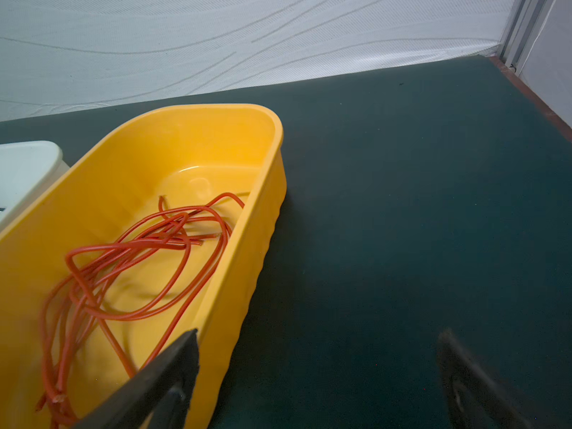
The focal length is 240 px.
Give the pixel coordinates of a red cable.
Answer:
(129, 245)

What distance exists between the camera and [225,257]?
11.8cm

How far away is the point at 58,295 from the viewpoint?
0.192 metres

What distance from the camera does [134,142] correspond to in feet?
0.755

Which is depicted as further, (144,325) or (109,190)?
(109,190)

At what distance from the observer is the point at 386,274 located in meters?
0.167

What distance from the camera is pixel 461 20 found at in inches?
11.91

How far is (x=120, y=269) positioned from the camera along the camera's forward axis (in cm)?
20.8

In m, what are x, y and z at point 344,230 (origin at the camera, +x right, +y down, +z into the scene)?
(0.050, 0.012, 0.196)

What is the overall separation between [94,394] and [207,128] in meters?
0.193

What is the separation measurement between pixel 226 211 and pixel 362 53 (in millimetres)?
308

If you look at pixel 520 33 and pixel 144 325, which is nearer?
pixel 144 325

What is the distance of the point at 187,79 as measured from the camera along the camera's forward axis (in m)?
0.413

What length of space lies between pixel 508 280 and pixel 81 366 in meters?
0.289

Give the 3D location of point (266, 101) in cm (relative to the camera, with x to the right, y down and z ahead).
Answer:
(-2.5, -15.2, 34.6)

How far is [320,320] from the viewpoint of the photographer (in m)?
0.161

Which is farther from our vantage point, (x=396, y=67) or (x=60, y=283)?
(x=396, y=67)

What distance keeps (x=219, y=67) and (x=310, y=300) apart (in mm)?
373
